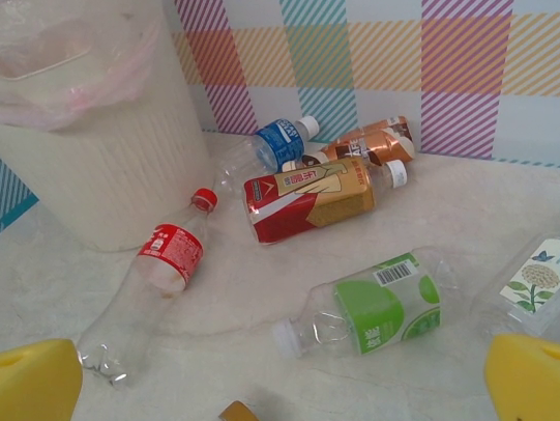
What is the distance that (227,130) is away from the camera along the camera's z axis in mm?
712

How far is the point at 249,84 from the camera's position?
62.1 cm

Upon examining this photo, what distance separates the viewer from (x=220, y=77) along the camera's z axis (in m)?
0.64

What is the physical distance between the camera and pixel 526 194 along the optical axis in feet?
1.47

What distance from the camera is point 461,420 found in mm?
303

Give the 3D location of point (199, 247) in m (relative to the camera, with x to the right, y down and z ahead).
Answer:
(-0.090, 0.041, 0.453)

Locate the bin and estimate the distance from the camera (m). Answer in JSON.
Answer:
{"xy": [104, 162], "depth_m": 0.427}

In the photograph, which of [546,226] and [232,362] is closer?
[232,362]

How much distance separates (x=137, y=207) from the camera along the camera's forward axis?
482 millimetres

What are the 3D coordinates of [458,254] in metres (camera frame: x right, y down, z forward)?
(0.179, 0.044, 0.410)

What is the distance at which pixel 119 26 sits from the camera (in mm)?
369

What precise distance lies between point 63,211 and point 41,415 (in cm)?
46.0

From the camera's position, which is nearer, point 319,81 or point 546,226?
point 546,226

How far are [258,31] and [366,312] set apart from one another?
1.346 ft

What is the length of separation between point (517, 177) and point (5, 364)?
51.4 centimetres

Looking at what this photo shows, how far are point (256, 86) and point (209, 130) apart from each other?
5.97 inches

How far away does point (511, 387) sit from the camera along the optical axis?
0.09 meters

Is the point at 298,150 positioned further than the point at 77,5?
Yes
